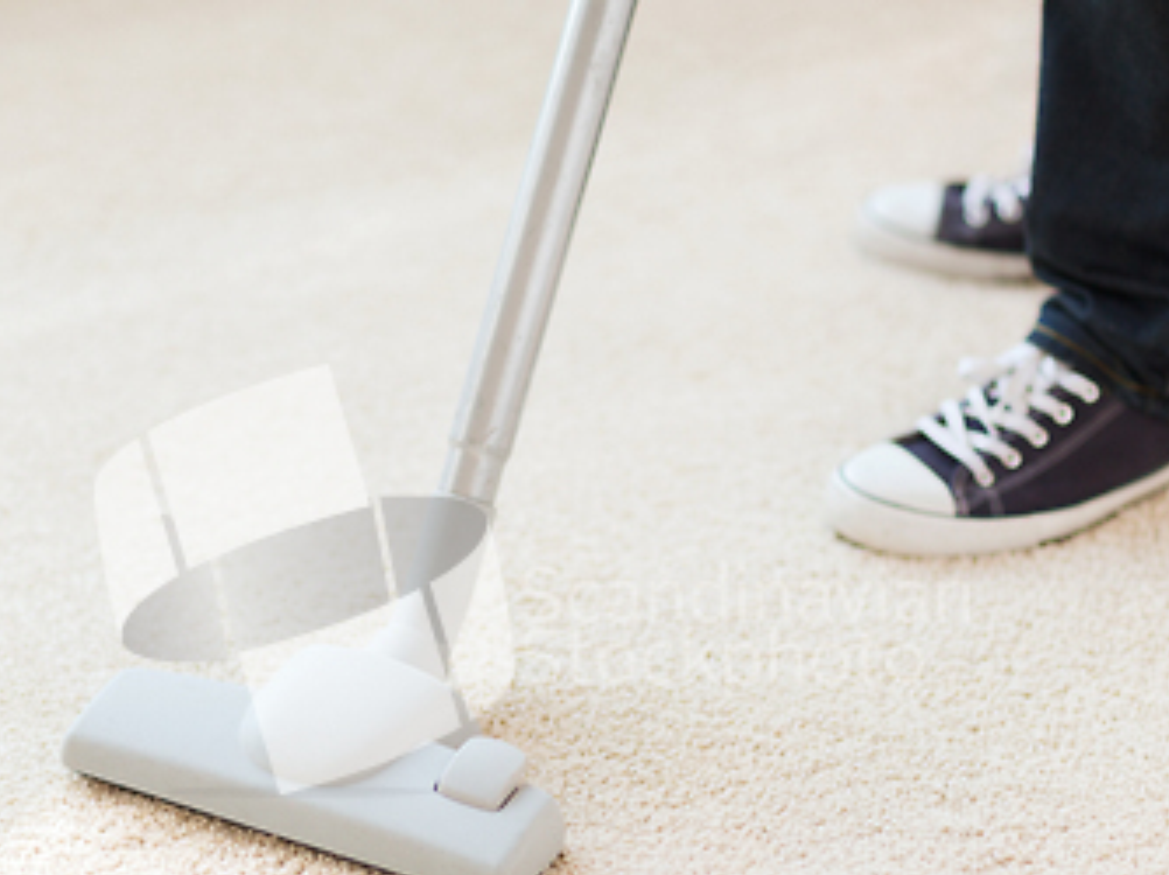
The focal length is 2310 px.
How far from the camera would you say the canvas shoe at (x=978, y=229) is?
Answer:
approximately 148 centimetres
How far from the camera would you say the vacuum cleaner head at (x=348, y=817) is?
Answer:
approximately 98 centimetres
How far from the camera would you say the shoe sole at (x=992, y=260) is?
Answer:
approximately 149 centimetres
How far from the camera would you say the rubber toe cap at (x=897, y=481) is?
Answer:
approximately 121 centimetres
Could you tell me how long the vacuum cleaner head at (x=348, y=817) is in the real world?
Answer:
approximately 21 centimetres
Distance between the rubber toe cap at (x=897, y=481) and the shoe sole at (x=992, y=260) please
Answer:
approximately 34 centimetres
